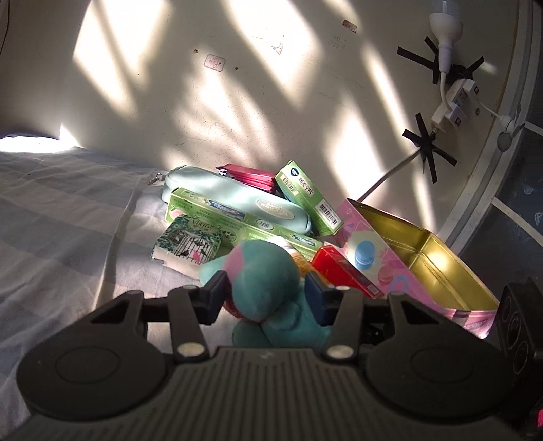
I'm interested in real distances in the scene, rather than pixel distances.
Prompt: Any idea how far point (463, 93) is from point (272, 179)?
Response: approx 19.7 inches

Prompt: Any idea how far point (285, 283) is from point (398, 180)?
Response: approx 20.7 inches

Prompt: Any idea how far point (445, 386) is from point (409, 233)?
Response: approx 23.2 inches

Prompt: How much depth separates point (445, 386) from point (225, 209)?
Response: Approximately 10.4 inches.

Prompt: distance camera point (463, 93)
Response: Estimated at 15.5 inches.

